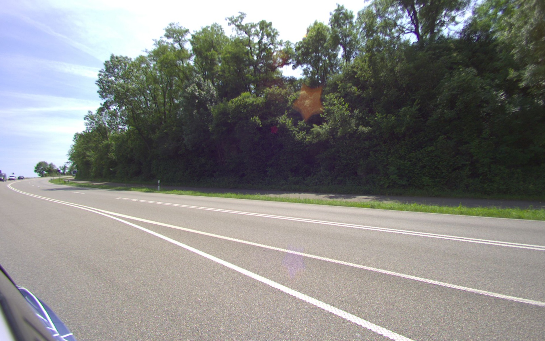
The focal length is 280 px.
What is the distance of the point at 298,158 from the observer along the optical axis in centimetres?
2419

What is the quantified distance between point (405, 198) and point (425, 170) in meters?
2.53

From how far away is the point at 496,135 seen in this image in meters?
16.2

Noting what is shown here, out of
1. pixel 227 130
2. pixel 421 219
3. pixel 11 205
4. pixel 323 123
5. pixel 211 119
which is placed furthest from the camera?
pixel 211 119

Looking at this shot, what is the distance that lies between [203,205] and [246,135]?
14.3 m

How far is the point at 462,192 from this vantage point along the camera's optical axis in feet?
52.5

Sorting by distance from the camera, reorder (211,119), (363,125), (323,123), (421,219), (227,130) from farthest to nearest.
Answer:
(211,119) > (227,130) > (323,123) > (363,125) > (421,219)

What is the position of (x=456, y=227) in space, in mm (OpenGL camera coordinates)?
(4805, -1445, -7250)

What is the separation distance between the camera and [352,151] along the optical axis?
2196 centimetres

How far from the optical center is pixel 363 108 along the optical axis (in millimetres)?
22373

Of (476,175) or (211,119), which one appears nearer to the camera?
(476,175)

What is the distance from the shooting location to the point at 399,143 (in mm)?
21397

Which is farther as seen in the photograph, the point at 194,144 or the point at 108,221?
the point at 194,144

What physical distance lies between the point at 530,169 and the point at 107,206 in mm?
21935

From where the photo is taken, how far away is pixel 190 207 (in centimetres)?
1304

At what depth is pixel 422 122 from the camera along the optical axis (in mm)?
18214

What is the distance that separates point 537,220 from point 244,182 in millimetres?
22426

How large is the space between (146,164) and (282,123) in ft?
98.3

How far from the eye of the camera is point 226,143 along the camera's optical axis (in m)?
33.9

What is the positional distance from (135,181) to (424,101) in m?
43.4

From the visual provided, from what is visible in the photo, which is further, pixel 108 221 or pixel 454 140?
pixel 454 140

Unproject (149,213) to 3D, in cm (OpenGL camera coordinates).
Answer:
(-463, -167, -1103)

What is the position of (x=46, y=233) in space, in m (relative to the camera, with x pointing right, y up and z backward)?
(-5.82, -1.63, -7.45)
